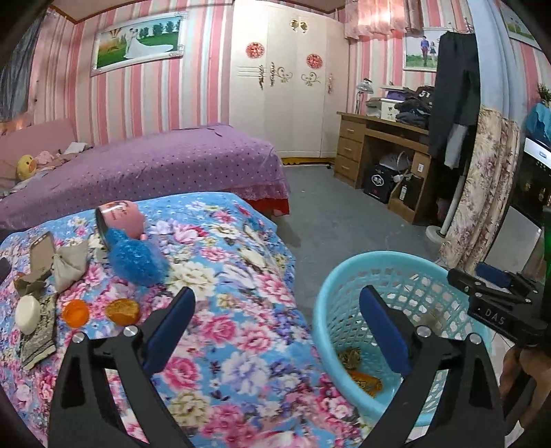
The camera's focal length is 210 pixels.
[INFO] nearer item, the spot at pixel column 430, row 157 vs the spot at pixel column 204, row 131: the spot at pixel column 430, row 157
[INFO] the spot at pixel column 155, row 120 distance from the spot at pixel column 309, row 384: 3.0 metres
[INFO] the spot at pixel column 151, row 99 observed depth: 2.0 metres
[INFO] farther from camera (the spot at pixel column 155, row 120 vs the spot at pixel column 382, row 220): the spot at pixel column 155, row 120
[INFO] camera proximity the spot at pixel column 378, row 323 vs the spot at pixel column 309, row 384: the spot at pixel column 378, row 323
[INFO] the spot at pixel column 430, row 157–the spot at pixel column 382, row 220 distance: 0.6 metres
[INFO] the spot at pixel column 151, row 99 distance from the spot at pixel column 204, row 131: 1.3 metres
